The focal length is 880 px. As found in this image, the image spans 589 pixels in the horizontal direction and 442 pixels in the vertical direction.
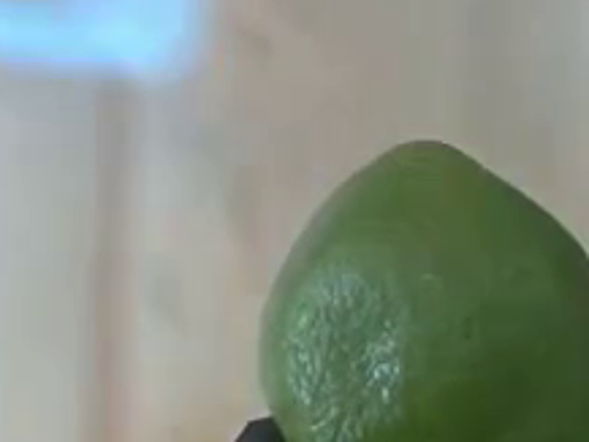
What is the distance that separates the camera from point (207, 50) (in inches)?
9.72

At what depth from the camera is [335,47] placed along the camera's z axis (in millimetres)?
241

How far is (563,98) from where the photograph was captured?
0.749 ft

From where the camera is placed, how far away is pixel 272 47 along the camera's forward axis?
244mm

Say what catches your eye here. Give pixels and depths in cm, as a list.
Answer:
- green lime (443, 405): 8.2 cm

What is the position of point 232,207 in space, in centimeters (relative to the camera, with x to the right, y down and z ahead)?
(-1.6, -0.3, 24.2)

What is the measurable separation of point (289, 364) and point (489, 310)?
22mm

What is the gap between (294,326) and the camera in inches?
3.58

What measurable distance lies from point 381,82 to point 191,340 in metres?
0.086

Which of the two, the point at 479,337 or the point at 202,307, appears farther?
the point at 202,307

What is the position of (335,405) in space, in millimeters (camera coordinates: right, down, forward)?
(4, 18, 86)

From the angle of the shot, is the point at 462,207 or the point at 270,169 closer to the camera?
the point at 462,207

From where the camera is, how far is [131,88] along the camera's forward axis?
0.820 feet

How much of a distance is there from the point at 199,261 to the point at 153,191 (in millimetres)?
23

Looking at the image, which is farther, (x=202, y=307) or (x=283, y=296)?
(x=202, y=307)

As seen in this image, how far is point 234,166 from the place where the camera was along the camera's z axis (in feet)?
0.796

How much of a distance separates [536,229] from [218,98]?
6.55 inches

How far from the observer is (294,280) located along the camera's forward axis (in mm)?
93
